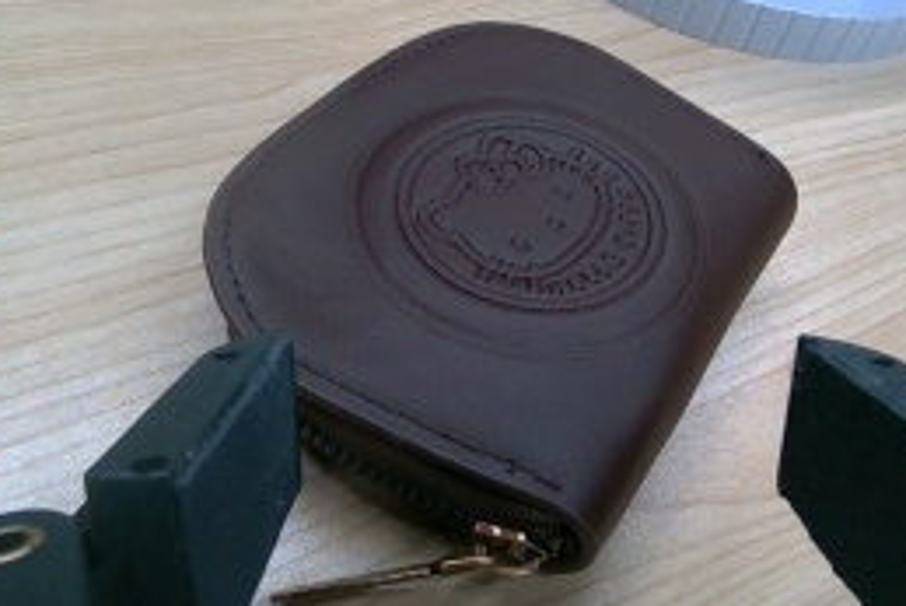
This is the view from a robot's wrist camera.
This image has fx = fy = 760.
The true width of the brown leather coin pouch is 0.09m.
The range from the camera to the brown leather coin pouch is 0.13m.
